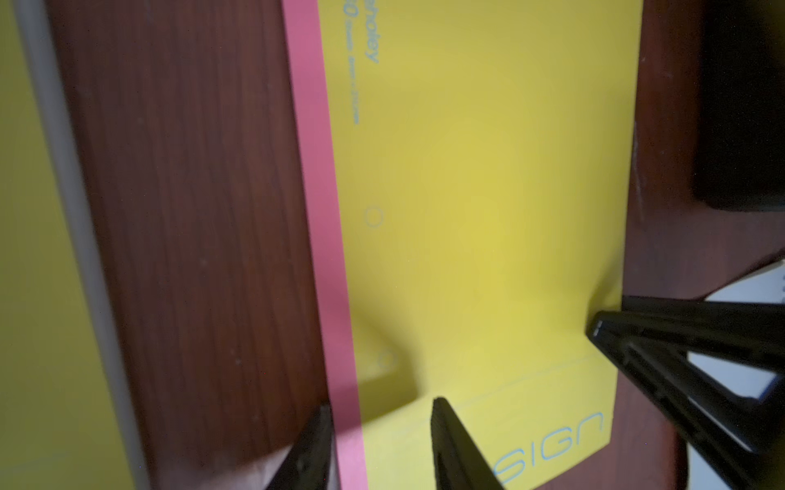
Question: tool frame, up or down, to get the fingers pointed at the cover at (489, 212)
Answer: up

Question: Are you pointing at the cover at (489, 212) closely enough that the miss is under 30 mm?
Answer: no

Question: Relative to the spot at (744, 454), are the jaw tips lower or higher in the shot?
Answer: higher

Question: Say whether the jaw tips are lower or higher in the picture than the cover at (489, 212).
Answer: lower

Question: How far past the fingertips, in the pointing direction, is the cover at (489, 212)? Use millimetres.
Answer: 41

